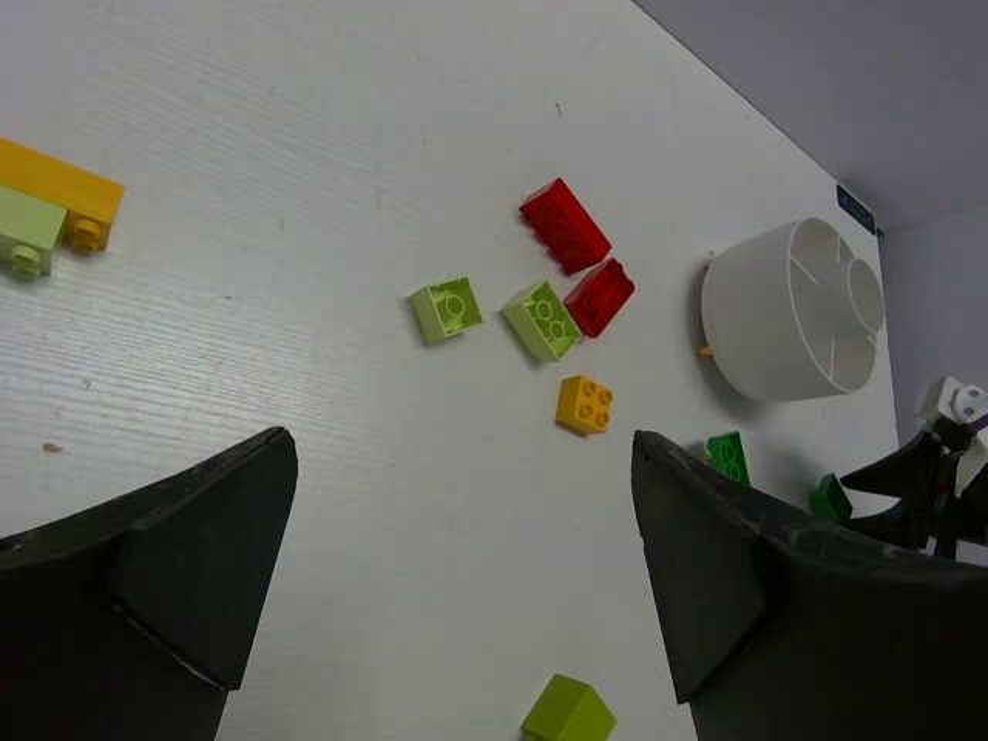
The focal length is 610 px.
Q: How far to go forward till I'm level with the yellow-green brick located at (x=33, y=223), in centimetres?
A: 11.2 centimetres forward.
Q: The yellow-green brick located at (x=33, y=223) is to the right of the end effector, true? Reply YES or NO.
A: NO.
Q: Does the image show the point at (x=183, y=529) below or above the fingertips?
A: In the image, the point at (x=183, y=529) is below the fingertips.
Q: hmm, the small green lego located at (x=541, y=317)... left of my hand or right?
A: Right, no doubt.
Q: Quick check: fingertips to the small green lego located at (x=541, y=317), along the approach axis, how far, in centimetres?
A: Approximately 20.2 centimetres.
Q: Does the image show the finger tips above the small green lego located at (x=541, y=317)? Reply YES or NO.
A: NO.
